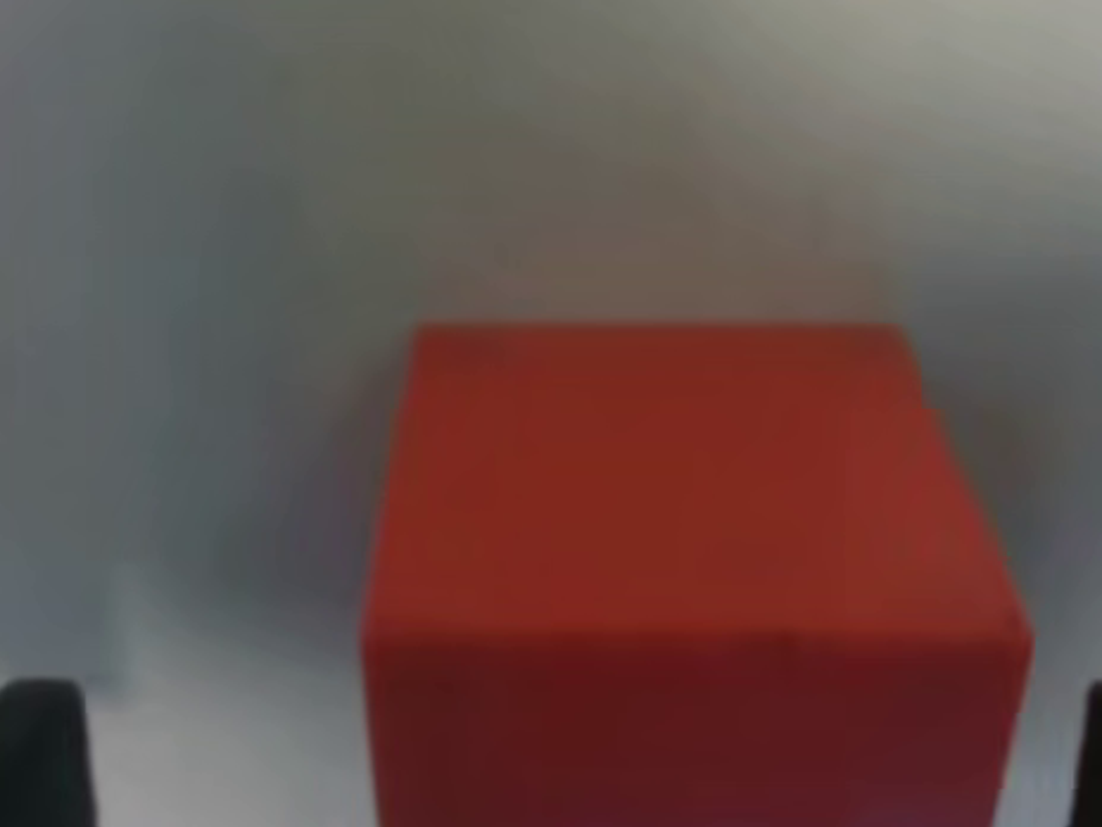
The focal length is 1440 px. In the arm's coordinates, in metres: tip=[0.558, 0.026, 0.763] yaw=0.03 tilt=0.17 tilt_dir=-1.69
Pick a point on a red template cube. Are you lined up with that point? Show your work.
Red template cube: at (697, 642)
Where the gripper would land: (594, 731)
Error right in the image ~ 0.007 m
Error up in the image ~ 0.026 m
Image right, in the arm's axes = (cos(yaw), sin(yaw)) = (cos(0.03), sin(0.03)) = (1.000, 0.030)
Image up, in the arm's axes = (-sin(yaw), cos(yaw)) = (-0.030, 1.000)
Move = error right * image right + error up * image up = 0.007 * (1.000, 0.030) + 0.026 * (-0.030, 1.000) = (0.006, 0.026) m
Goal = tip + move = (0.558, 0.026) + (0.006, 0.026) = (0.564, 0.052) m
Length of the move = sqrt(0.006**2 + 0.026**2) = 0.027 m
Lined up (within 0.02 m)? 0.027 >= 0.02, so no
